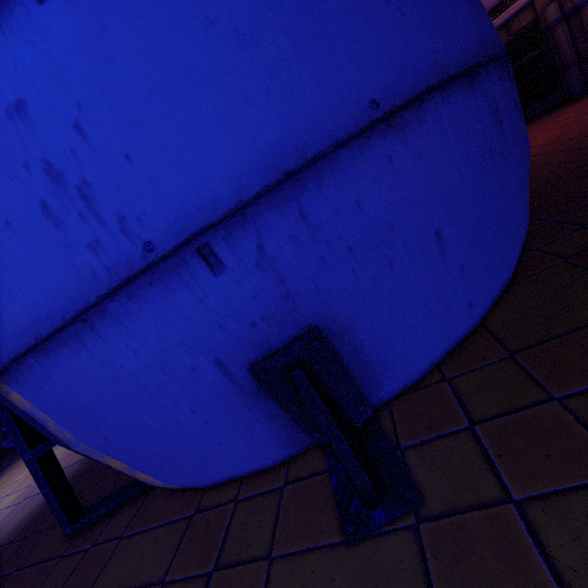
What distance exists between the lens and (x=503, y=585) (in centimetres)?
110

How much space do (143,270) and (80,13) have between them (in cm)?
125

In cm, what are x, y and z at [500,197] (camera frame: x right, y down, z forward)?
(150, -71, 214)

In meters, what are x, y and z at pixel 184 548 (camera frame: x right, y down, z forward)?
(-0.80, 1.84, 2.13)

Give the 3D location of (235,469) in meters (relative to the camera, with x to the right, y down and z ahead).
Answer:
(-0.45, 1.36, 2.28)

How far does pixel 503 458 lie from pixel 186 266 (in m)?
1.87

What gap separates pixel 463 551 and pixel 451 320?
1347 millimetres

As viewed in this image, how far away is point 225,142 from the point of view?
144cm

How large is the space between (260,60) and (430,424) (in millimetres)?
2268

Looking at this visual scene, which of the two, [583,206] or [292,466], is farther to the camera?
[583,206]

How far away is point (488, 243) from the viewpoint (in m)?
2.15

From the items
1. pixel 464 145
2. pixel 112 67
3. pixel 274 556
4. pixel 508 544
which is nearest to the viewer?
pixel 508 544

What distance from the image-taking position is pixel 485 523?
129cm

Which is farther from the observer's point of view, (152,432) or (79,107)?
(152,432)

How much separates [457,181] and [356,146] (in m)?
0.75

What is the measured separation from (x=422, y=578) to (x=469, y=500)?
40cm

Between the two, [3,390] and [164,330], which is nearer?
[164,330]

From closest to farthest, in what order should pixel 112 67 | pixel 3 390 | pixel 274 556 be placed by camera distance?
pixel 112 67 → pixel 274 556 → pixel 3 390

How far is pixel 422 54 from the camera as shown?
1698 mm

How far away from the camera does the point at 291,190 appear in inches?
59.1

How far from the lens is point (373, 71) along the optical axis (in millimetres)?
1582

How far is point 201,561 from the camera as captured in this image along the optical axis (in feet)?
6.37

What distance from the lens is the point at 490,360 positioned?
2051 mm
